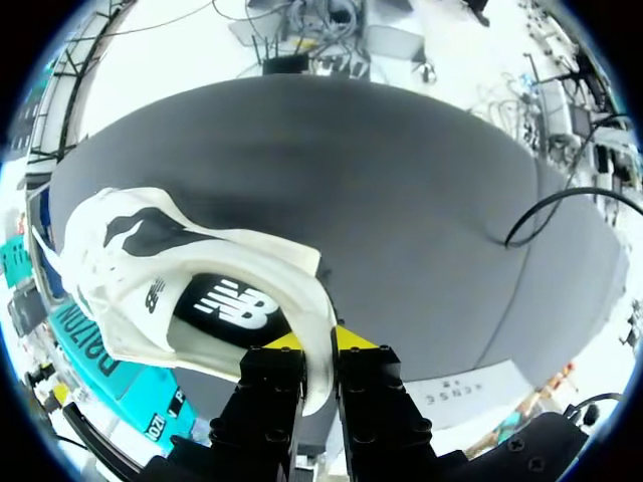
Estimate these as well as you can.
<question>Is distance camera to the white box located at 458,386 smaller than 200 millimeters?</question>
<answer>nope</answer>
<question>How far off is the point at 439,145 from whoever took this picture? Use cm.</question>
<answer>18 centimeters</answer>
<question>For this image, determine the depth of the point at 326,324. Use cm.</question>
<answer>11 centimeters</answer>
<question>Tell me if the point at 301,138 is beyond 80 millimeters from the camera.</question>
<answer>yep</answer>
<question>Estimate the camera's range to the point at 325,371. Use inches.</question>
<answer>4 inches</answer>
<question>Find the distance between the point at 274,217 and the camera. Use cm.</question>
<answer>21 centimeters</answer>
